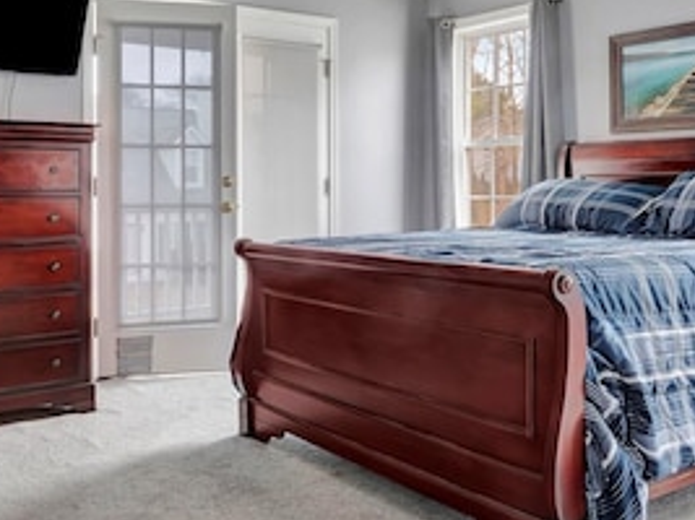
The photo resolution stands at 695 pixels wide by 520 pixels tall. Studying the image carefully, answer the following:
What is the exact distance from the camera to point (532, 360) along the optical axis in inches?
90.6

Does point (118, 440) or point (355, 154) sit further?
point (355, 154)

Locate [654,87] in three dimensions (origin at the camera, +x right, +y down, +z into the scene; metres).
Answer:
(1.61, -0.92, 4.49)

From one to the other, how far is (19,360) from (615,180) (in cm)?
313

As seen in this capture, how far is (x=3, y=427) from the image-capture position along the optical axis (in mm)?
3672

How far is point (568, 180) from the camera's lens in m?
4.40

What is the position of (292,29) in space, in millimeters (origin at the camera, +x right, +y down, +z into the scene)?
(-349, -1439, 5120)

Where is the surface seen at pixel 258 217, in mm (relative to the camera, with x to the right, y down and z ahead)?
(-551, -269, 5081)

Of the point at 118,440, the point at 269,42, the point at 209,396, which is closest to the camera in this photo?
the point at 118,440

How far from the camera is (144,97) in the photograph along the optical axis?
14.9ft

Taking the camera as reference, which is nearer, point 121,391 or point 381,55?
point 121,391

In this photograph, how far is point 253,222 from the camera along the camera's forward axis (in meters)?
5.05

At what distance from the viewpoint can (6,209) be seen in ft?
12.0

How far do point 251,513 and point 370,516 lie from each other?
381 mm

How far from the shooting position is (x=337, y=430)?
3.05m

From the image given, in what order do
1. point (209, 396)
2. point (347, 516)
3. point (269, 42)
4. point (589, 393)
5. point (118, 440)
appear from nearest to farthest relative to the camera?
point (589, 393) < point (347, 516) < point (118, 440) < point (209, 396) < point (269, 42)

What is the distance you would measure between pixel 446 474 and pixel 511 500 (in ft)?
0.87

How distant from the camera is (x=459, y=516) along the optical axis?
8.93ft

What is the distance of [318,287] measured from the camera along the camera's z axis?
3127 mm

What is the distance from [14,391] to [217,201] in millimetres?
1627

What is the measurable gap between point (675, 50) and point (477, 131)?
5.22ft

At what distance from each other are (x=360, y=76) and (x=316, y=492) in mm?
3315

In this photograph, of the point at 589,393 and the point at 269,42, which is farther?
the point at 269,42
